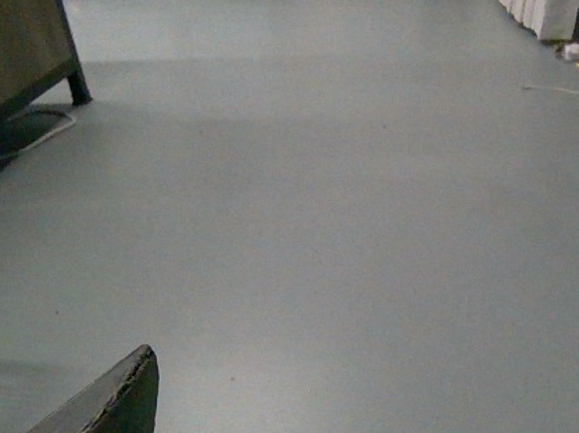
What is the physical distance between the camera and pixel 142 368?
9.1cm

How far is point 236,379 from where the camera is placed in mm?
812

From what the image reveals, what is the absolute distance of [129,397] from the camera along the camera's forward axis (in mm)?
86

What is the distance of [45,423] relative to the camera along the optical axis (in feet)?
0.258
